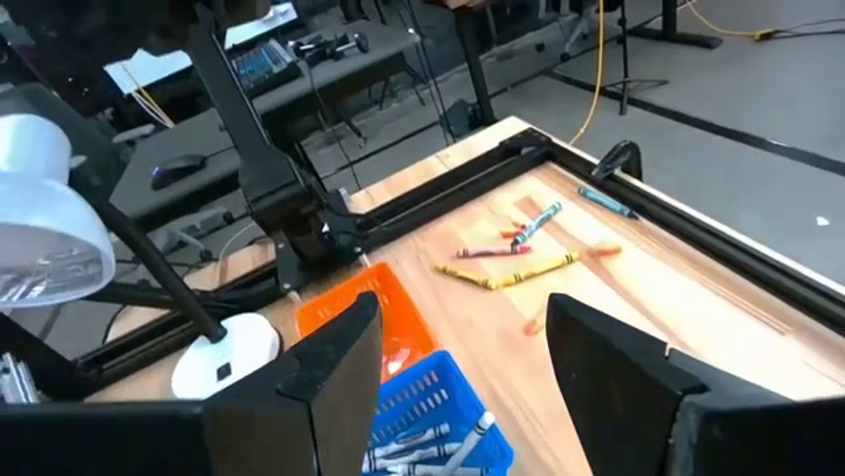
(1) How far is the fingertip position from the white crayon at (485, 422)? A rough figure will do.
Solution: 9 in
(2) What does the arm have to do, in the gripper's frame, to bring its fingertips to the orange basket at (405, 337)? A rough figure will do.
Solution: 1 in to the left / 8 in down / 12 in forward
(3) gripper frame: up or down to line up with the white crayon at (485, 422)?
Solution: down
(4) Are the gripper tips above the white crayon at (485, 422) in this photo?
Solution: yes
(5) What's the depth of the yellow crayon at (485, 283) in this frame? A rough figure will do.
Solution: 19 in
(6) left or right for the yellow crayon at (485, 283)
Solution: right
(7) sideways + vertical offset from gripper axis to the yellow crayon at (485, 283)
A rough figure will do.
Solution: 2 in to the right / 6 in down
